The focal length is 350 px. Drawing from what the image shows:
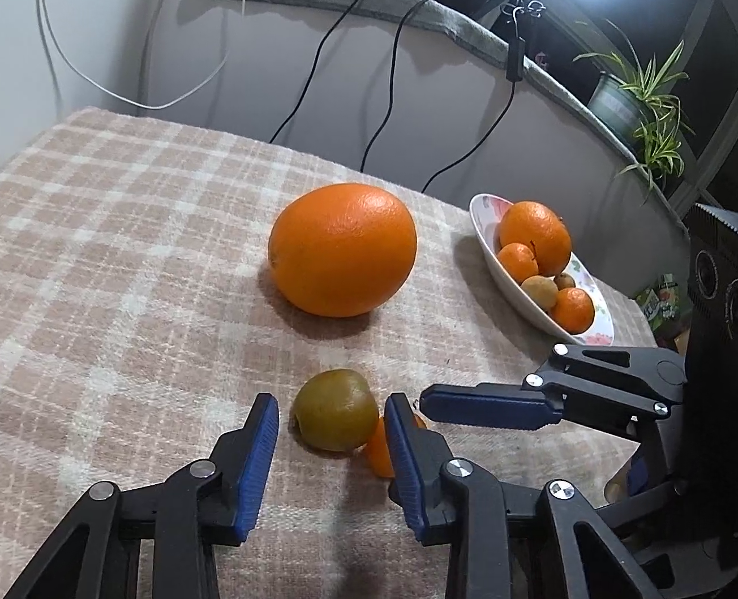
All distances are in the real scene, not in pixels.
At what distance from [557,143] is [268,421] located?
0.570 meters

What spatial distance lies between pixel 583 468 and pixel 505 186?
45.8 cm

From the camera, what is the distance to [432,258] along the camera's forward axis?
253mm

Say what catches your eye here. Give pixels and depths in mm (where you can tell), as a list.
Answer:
- potted plant (640, 102)
- green fruit (335, 409): 119 mm
- plain white wall (1, 51)

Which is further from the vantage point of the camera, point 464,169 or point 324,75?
point 464,169

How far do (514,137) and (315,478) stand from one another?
0.519 meters

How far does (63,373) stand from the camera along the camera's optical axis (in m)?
0.092

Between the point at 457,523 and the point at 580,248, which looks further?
the point at 580,248

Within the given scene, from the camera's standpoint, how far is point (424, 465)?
3.17 inches

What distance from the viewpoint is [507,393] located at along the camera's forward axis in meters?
0.128

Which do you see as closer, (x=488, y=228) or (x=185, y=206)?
(x=185, y=206)

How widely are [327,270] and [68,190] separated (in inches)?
6.86

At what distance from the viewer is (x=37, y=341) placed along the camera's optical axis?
0.302 ft

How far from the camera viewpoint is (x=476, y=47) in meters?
0.345

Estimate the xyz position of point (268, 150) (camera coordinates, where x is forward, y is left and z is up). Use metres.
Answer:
(0.255, 0.079, 0.122)

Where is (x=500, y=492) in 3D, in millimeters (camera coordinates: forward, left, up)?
(69, -32, -44)

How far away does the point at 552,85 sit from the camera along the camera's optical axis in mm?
381

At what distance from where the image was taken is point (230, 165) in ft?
0.732
